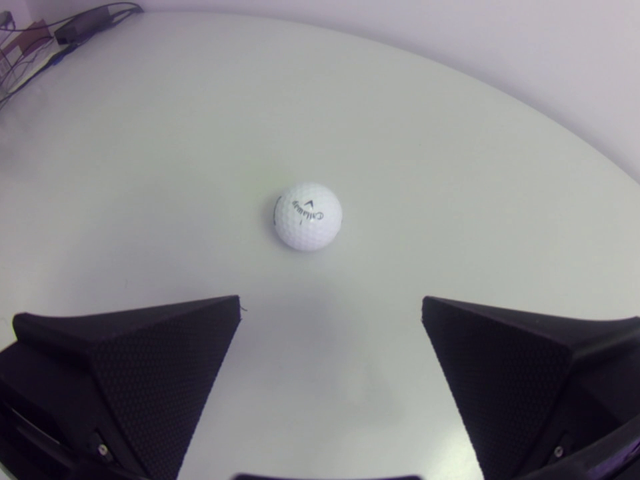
A grasp on the ball requires a jaw opening of about 4.1 centimetres.
The z-distance from the camera to the ball is 17.3 centimetres.
